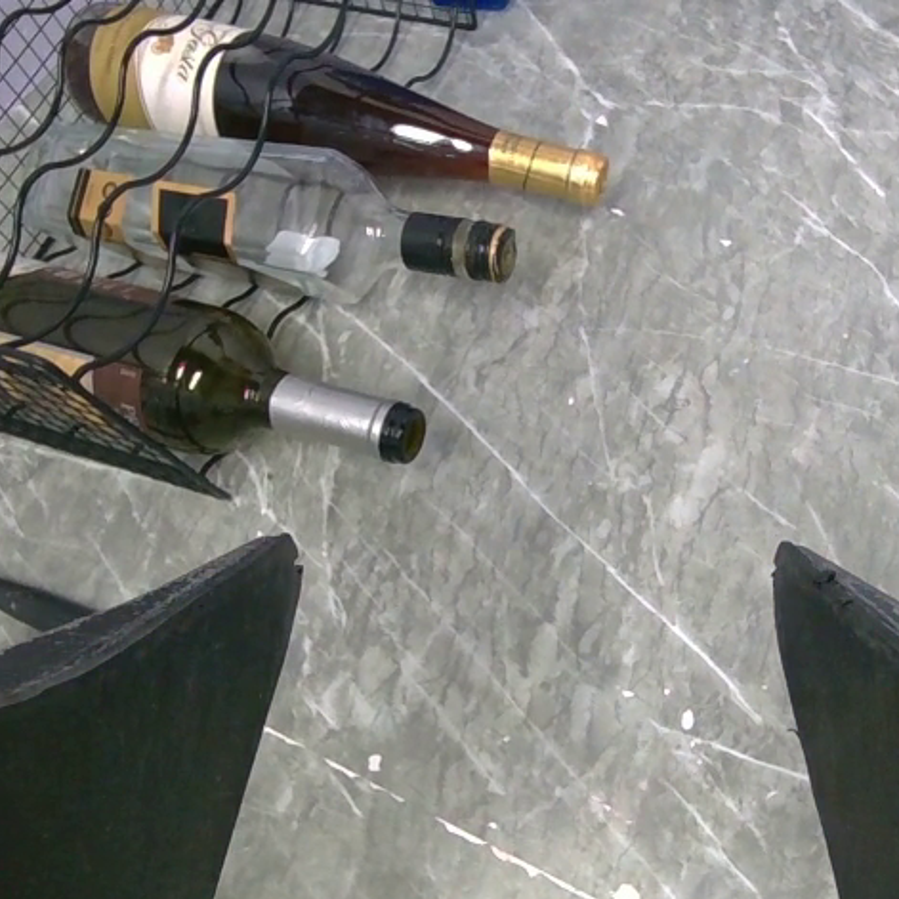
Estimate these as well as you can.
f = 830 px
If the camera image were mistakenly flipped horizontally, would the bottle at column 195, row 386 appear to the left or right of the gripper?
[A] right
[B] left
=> [A]
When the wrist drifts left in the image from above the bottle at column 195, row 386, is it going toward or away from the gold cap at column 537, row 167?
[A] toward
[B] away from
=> [B]
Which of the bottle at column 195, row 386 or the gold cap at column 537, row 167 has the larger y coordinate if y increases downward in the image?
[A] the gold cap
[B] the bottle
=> [B]
